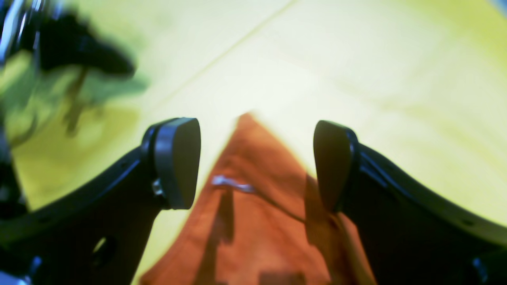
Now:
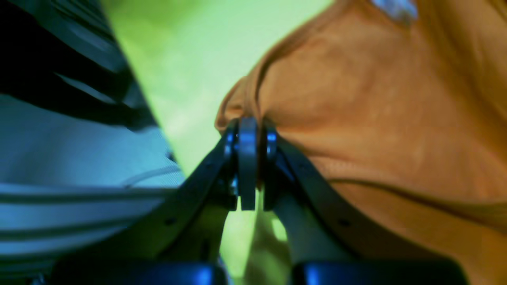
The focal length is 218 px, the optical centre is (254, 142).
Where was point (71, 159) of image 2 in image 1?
out of view
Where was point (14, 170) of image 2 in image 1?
out of view
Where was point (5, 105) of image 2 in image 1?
out of view
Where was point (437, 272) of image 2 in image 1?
on the gripper
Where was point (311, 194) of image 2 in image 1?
on the gripper
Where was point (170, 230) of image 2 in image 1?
on the gripper
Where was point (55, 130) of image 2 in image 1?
out of view
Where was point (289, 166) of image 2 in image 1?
on the gripper
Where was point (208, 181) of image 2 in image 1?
on the gripper
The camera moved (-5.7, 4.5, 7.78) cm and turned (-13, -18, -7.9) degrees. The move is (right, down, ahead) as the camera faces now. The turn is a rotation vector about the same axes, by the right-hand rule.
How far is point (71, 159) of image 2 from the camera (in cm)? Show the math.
Match in image 1: out of view, so can't triangulate
Depth ≈ 106.7 cm
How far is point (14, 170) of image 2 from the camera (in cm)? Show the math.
Match in image 1: out of view, so can't triangulate
Depth ≈ 115.1 cm
